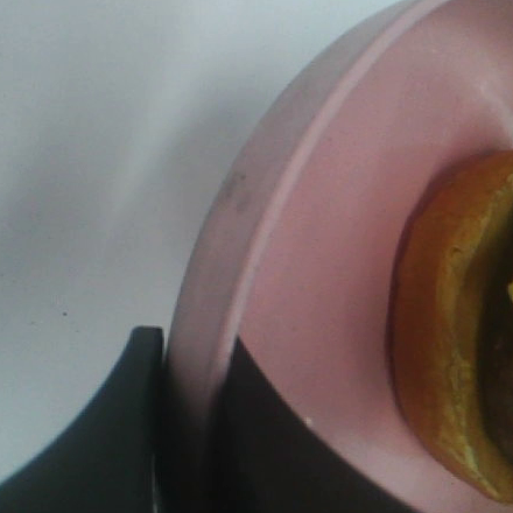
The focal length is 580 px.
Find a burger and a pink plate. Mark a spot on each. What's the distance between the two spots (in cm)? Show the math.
Burger: pixel (478, 332), depth ≈ 14.2 cm
Pink plate: pixel (309, 252), depth ≈ 14.4 cm
Gap in the image plane ≈ 4.5 cm
Depth gap = 14.4 - 14.2 = 0.2 cm
Distance = √(gap in the image plane² + depth gap²) = √(4.5² + 0.2²) = 4.5 cm
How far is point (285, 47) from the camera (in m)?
0.273
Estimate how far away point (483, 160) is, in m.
0.165
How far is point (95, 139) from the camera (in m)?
0.225
